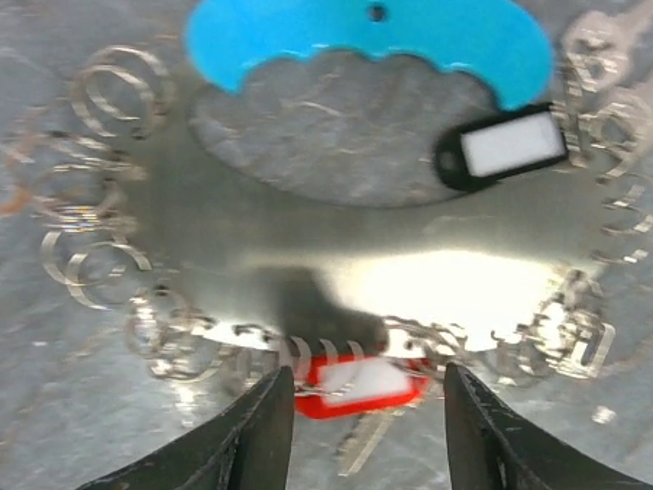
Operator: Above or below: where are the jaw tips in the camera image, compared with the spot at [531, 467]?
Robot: Above.
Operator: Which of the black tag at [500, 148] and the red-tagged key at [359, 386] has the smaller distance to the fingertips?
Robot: The red-tagged key.
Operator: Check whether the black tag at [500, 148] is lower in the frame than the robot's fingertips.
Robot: No.
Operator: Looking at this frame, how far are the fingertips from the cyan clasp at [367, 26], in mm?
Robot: Approx. 113 mm.
